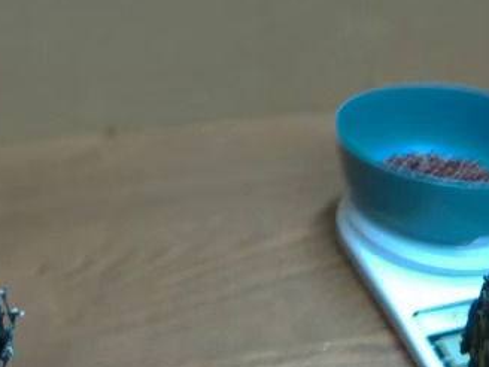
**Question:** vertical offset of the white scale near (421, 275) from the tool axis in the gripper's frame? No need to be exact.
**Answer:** 15 centimetres down

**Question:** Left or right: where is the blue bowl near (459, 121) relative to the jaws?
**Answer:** Right

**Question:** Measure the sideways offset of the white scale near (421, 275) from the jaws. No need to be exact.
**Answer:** 12 centimetres to the right

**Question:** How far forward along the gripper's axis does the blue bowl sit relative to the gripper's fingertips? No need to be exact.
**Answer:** 32 centimetres

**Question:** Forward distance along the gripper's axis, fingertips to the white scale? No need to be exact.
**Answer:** 19 centimetres

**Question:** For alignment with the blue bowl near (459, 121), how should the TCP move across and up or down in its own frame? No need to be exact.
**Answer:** 19 centimetres to the right / 10 centimetres down

